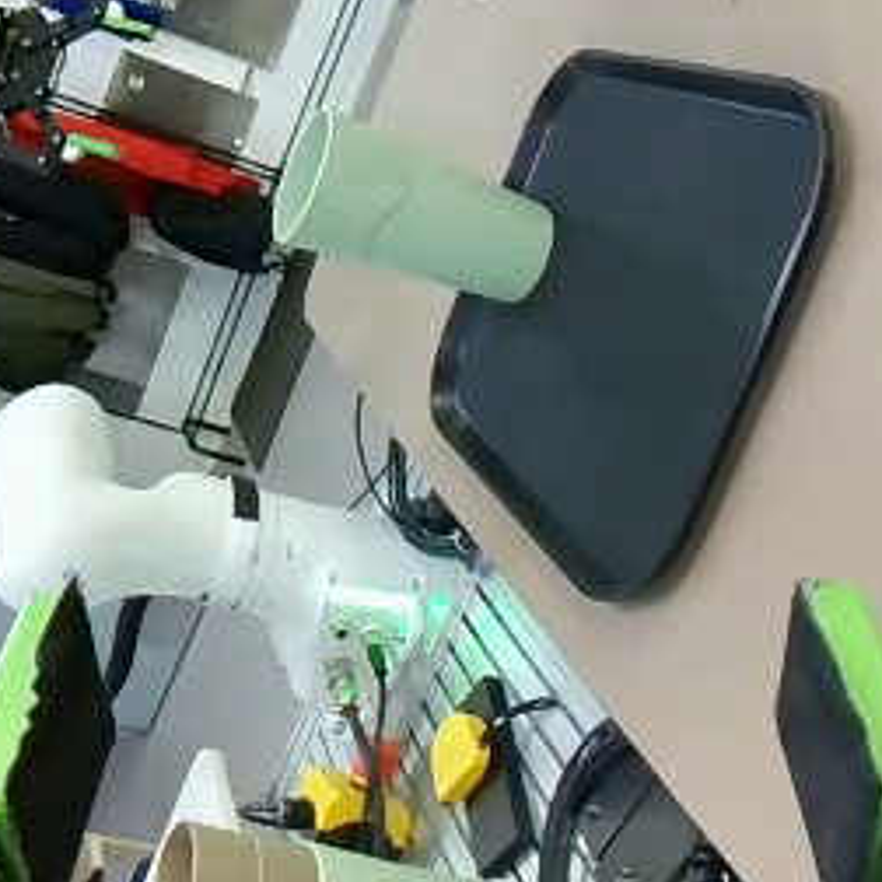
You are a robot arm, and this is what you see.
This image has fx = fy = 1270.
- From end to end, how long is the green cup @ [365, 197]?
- 16.9 centimetres
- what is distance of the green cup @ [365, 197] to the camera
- 72.2 centimetres
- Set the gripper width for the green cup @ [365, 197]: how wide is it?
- 7.0 centimetres
